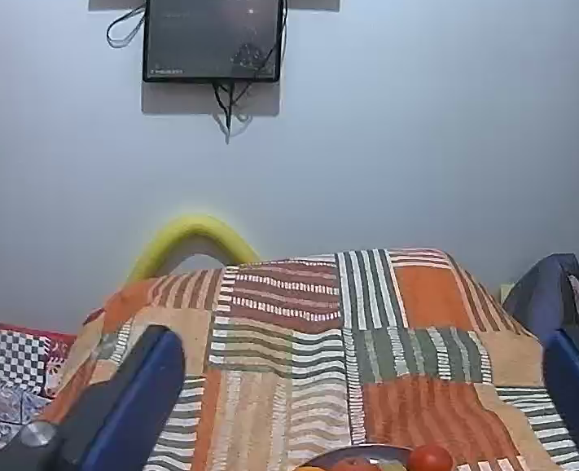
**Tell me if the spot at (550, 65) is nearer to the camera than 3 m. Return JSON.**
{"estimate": true}

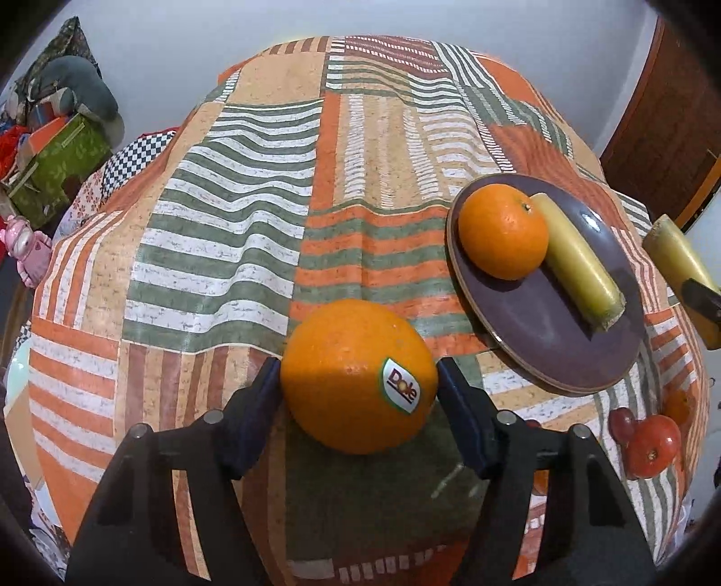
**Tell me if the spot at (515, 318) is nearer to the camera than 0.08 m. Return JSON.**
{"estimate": false}

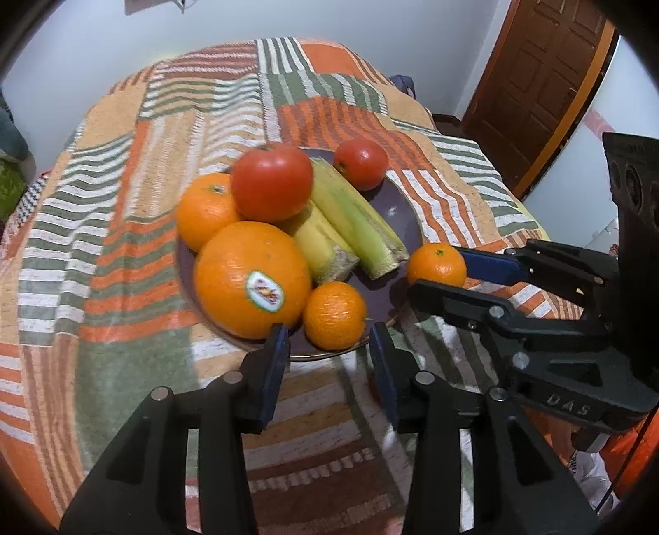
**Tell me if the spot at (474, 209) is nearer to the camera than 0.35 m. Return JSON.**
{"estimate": true}

